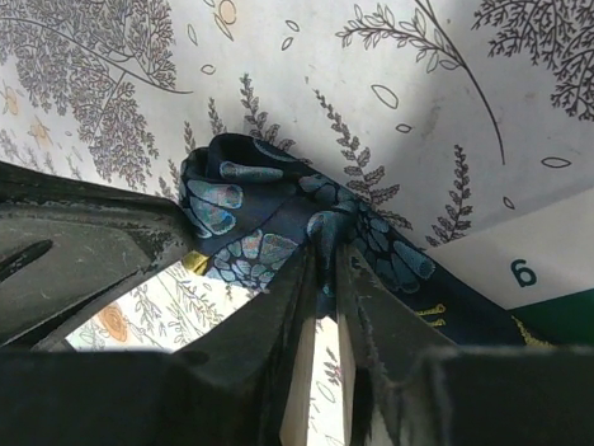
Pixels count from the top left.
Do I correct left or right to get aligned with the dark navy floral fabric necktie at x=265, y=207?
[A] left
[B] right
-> [A] left
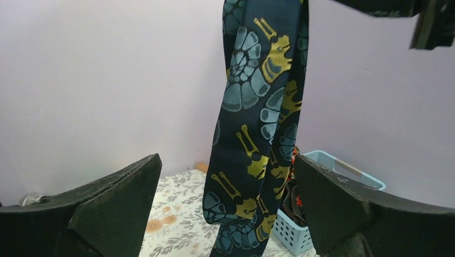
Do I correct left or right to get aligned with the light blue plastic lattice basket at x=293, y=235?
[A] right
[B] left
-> [A] right
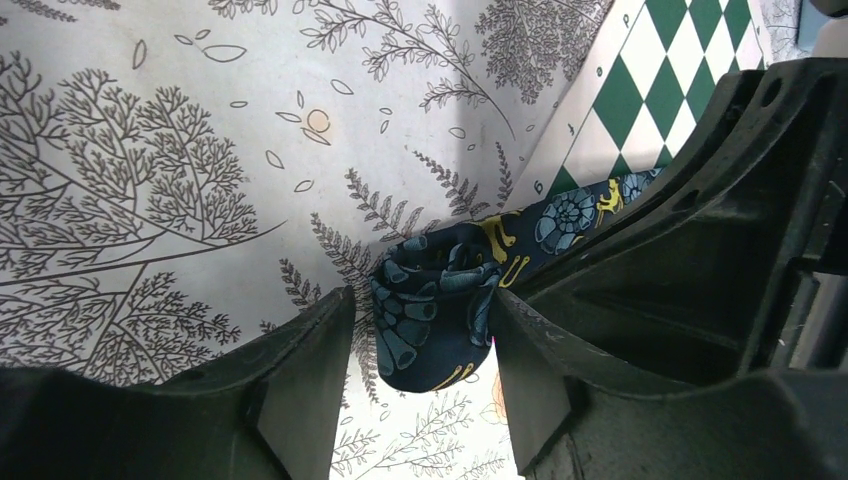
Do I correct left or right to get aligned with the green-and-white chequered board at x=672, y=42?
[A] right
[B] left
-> [A] right
